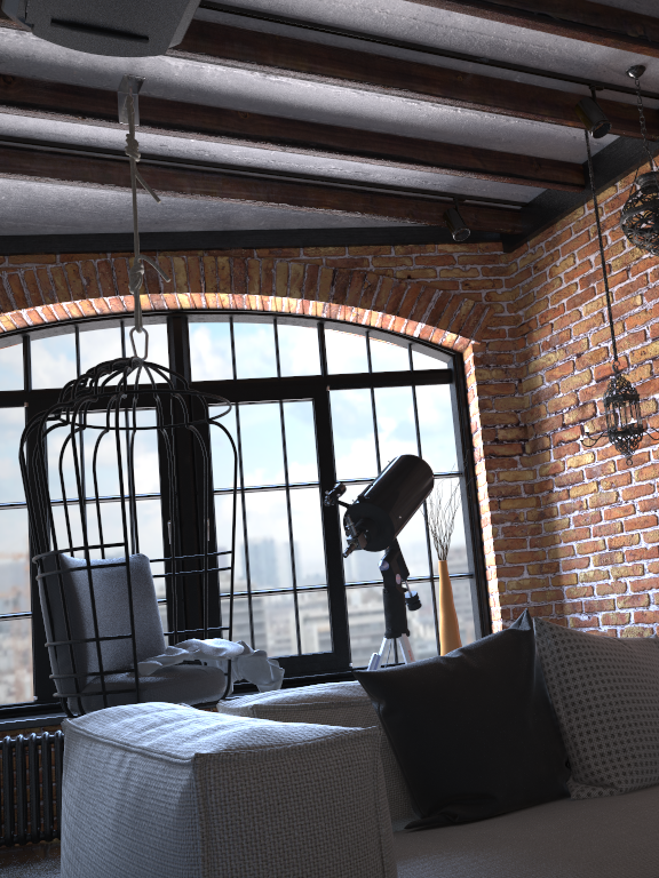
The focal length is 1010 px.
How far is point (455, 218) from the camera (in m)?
4.716
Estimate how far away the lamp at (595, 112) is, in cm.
384.4
